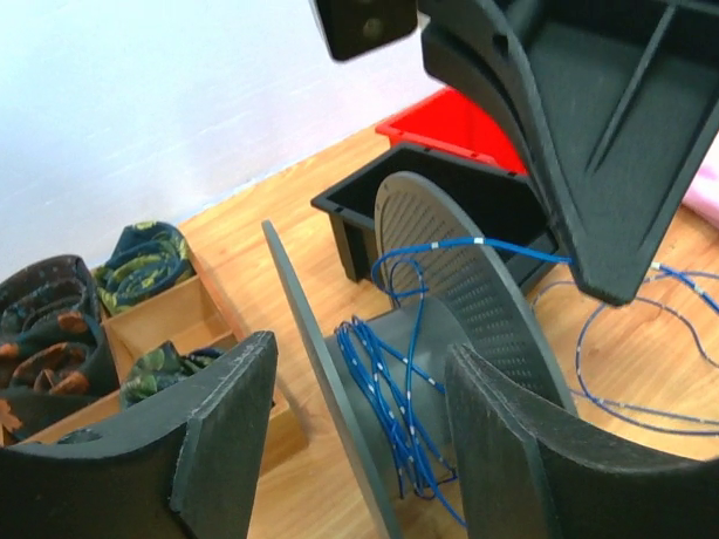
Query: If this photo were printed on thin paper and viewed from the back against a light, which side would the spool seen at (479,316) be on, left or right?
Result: left
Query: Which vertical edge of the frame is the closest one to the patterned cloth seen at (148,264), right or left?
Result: left
